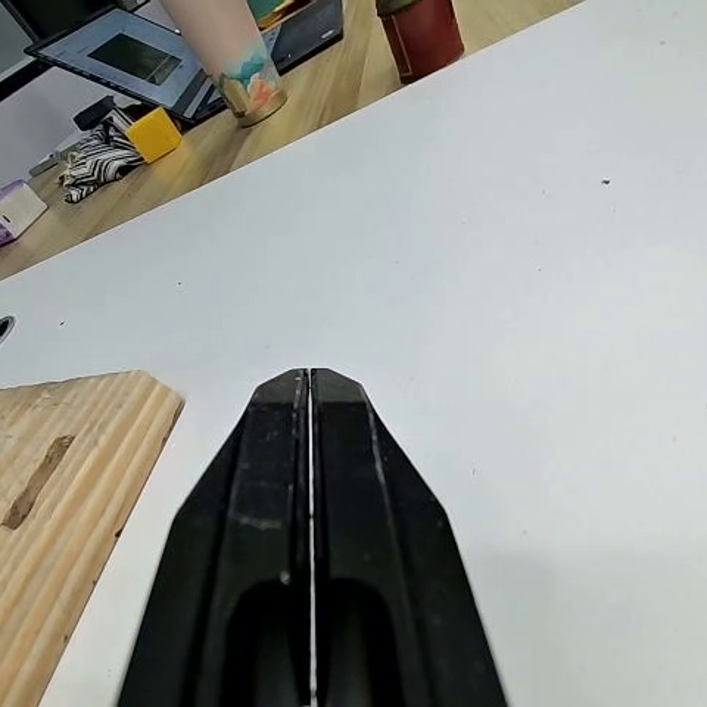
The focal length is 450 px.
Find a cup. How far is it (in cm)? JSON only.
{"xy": [220, 28], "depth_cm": 46.0}
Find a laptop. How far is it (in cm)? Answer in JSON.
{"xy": [173, 77], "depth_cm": 76.6}
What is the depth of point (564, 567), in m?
0.11
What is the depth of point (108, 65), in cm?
70.2
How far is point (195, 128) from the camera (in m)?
0.68
